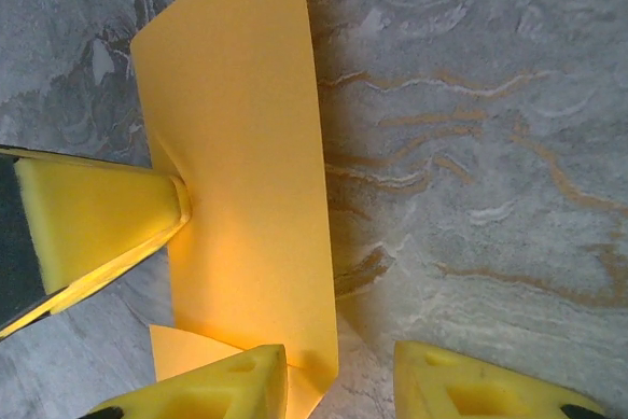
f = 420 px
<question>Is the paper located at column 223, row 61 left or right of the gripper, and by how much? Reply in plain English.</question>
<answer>Roughly 31 millimeters to the left for the paper located at column 223, row 61.</answer>
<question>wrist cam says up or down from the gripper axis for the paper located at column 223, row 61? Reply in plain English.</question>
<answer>It's up.</answer>
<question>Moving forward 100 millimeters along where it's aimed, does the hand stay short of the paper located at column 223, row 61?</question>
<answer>No</answer>
